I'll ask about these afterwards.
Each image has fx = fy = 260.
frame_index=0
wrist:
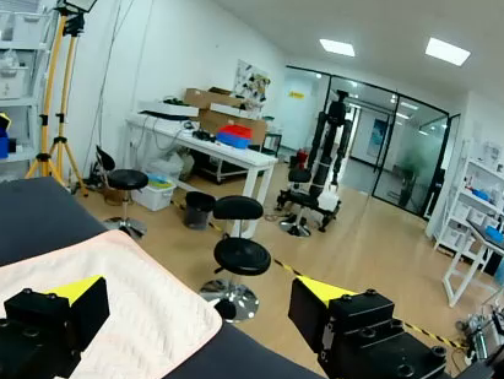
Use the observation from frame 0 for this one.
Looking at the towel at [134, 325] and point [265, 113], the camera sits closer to the towel at [134, 325].
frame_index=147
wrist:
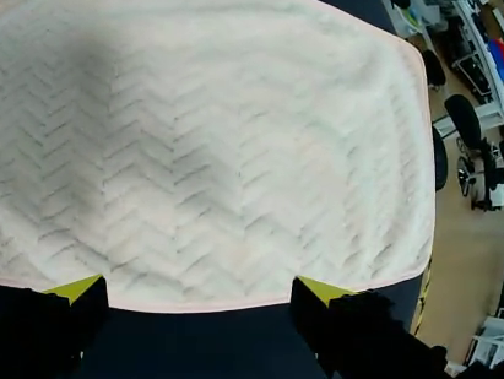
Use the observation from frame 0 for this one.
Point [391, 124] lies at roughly 353 centimeters from the camera.
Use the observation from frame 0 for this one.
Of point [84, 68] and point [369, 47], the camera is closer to point [84, 68].
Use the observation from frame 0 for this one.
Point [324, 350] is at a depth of 8 centimeters.
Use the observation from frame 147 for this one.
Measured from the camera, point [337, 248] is 23 centimeters away.
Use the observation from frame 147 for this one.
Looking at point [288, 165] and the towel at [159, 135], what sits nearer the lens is the towel at [159, 135].
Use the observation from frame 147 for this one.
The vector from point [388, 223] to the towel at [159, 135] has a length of 25 centimeters.
